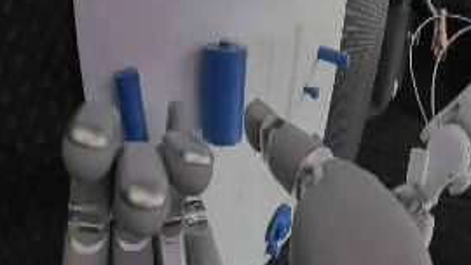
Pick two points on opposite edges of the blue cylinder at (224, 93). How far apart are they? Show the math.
True span ~ 3.1 cm
Edge pixels: (201, 93), (243, 93)
Span in pixels = 243 - 201 = 42 px
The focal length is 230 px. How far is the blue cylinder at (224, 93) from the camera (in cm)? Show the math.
Depth = focal length * true span / span in pixels = 230 * 3.1 / 42 = 17.0 cm
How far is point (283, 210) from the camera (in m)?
0.367
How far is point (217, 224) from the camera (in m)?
0.258
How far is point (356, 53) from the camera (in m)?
0.446
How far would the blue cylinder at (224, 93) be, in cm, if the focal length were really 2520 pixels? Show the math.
Depth = focal length * true span / span in pixels = 2520 * 3.1 / 42 = 186.0 cm
